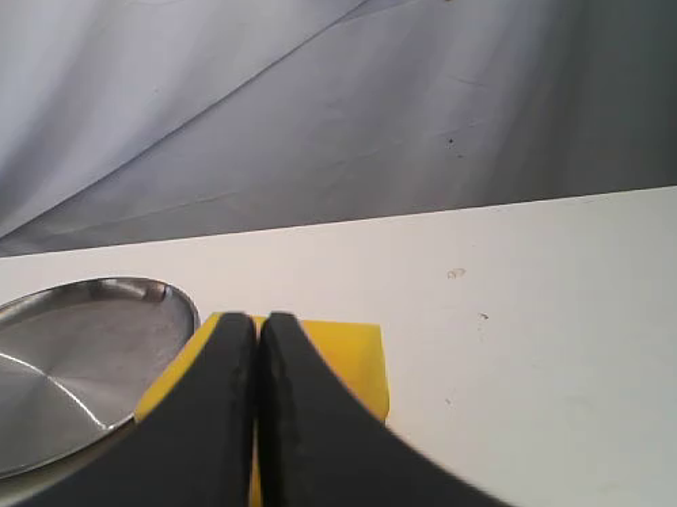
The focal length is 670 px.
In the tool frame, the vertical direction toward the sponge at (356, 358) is down.
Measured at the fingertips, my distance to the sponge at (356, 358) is 0.284 m.
